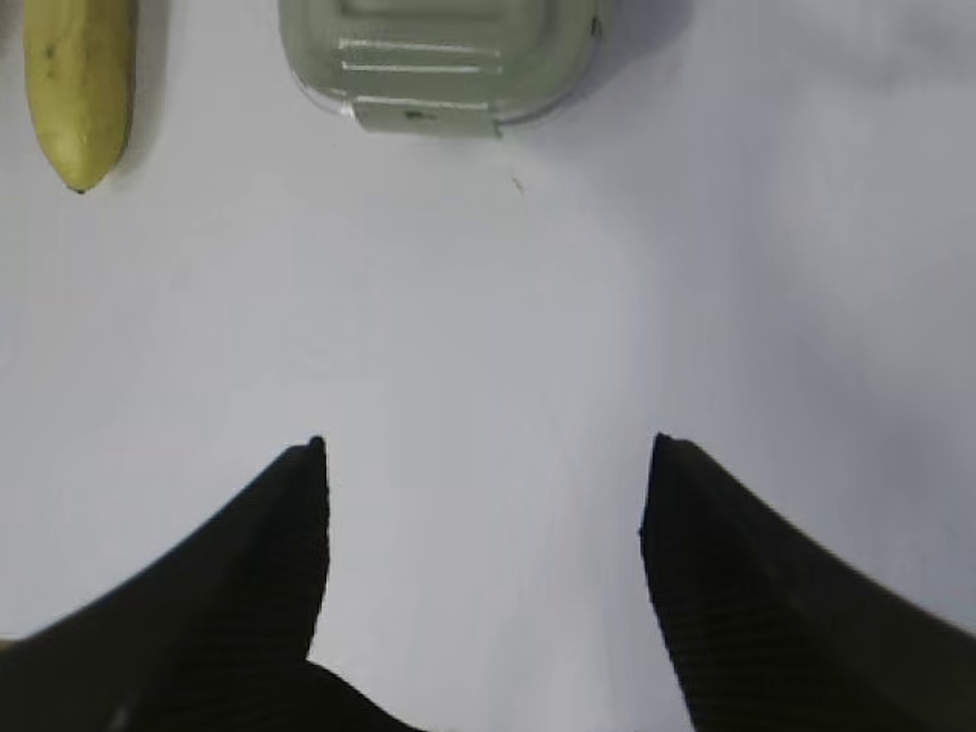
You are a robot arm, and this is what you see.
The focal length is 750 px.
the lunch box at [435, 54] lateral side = left
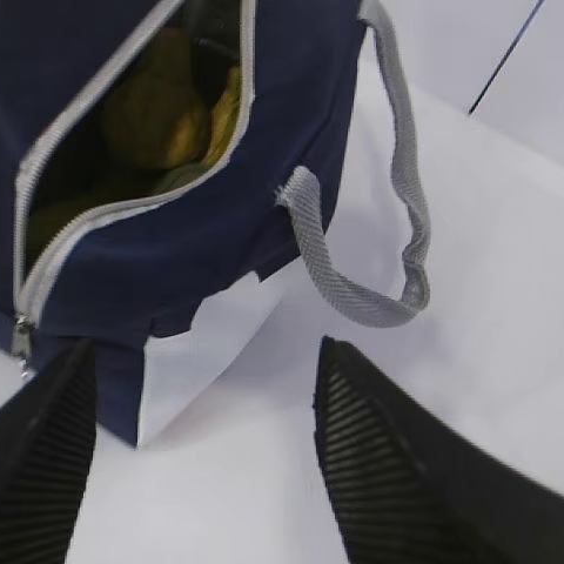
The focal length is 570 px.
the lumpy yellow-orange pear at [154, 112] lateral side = left
